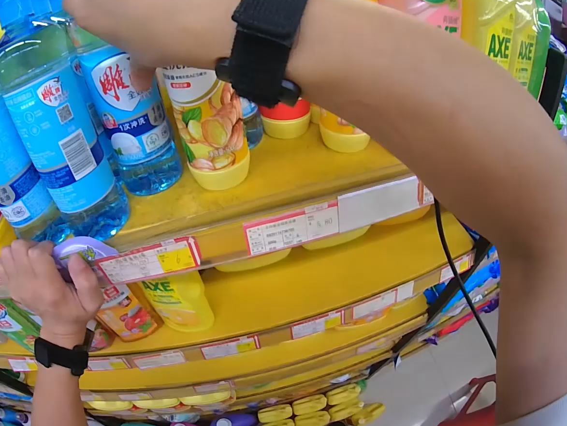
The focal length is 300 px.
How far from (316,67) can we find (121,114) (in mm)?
184

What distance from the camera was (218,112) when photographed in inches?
8.36

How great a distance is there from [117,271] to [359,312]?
39.5 centimetres

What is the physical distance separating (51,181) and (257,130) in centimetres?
21.3

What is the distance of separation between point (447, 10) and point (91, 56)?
311 mm

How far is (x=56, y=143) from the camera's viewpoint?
0.518 ft

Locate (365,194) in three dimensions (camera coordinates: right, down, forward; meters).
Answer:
(0.076, -0.016, 0.268)

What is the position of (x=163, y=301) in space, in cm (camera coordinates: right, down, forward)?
(-15.8, 12.4, 36.8)

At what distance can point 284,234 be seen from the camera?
0.265 meters

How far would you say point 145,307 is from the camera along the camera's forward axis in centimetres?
39.3

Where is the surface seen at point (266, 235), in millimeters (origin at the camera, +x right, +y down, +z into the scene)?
(-15, 20, 260)

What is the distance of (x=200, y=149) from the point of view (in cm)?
23.2

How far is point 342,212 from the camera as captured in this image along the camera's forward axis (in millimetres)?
271

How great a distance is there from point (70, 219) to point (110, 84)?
135mm

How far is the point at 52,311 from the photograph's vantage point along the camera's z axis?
0.650 feet

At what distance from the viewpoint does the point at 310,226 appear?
0.268 metres

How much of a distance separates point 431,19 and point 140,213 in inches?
12.61

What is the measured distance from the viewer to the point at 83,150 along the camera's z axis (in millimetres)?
180
